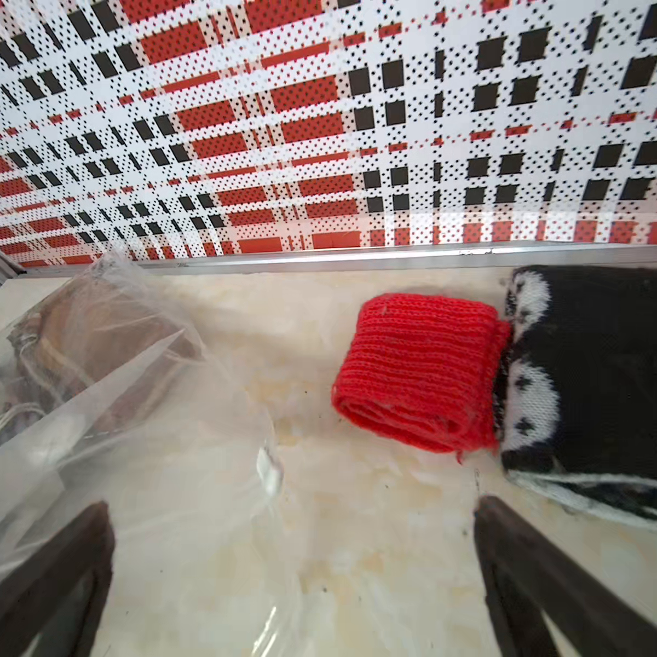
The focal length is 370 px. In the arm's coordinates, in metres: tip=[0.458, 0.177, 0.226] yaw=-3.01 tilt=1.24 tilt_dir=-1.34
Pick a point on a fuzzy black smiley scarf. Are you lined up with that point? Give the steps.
Fuzzy black smiley scarf: at (641, 386)
Spot straight below the gripper: (376, 637)
Offset right in the picture ≈ 0.191 m
Offset up in the picture ≈ 0.109 m
Picture right, in the arm's axes = (cos(yaw), sin(yaw)) = (cos(-3.01), sin(-3.01)) = (-0.991, -0.131)
Picture up, in the arm's axes = (-sin(yaw), cos(yaw)) = (0.131, -0.991)
Move = offset right × picture right + offset up × picture up = 0.191 × (-0.991, -0.131) + 0.109 × (0.131, -0.991) = (-0.175, -0.133) m
Target = tip + move = (0.458, 0.177) + (-0.175, -0.133) = (0.283, 0.044) m
Distance to move = √((-0.175)² + (-0.133)²) = 0.220 m
Lined up (within 0.02 m)? 0.220 ≥ 0.02, so no
